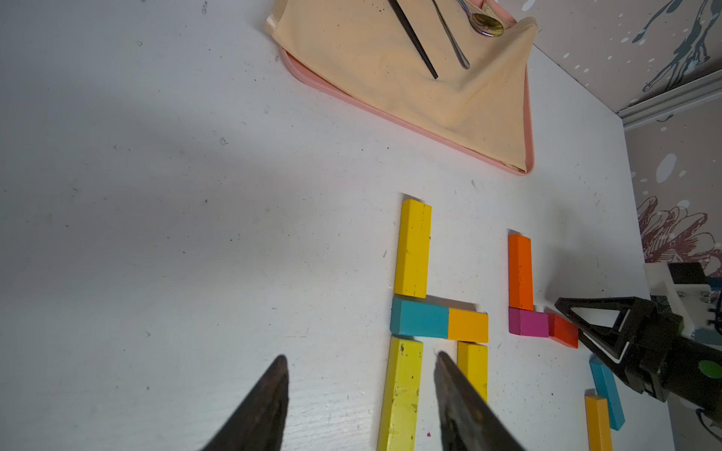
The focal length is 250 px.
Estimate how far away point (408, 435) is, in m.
0.216
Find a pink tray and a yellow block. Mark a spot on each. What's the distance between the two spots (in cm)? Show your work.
Pink tray: pixel (302, 72), depth ≈ 22.9 cm
Yellow block: pixel (397, 428), depth ≈ 21.3 cm
Difference in the image plane ≈ 30.1 cm
Depth difference = 22.9 - 21.3 = 1.6 cm
Straight-line distance = sqrt(difference in the image plane^2 + depth difference^2) = sqrt(30.1^2 + 1.6^2) = 30.1 cm
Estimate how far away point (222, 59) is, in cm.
20.9
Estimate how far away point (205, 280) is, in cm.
17.9
